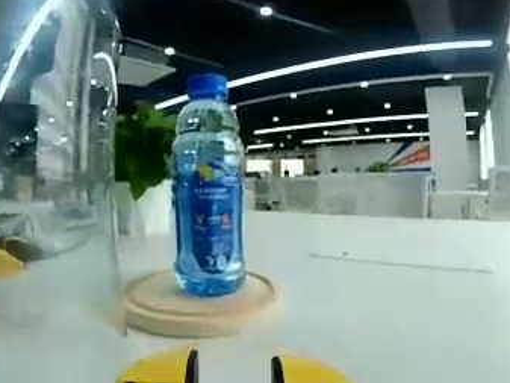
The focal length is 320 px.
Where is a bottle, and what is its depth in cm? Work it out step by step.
Location: (209, 152)
Edges: (173, 185), (243, 184)
Apparent span = sqrt((243 - 173)^2 + (185 - 184)^2) = 70 px
Real span: about 6.3 cm
Distance = focal length * real span / apparent span = 320 * 6.3 / 70 = 28.8 cm
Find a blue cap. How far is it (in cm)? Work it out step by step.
Location: (205, 84)
Edges: (187, 86), (225, 85)
Apparent span = sqrt((225 - 187)^2 + (86 - 85)^2) = 38 px
Real span: about 3.6 cm
Distance = focal length * real span / apparent span = 320 * 3.6 / 38 = 30.3 cm
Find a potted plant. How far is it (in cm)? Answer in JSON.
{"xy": [144, 132], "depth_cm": 65.6}
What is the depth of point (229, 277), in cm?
28.9
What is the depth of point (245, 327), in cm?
25.1
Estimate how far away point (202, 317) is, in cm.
24.3
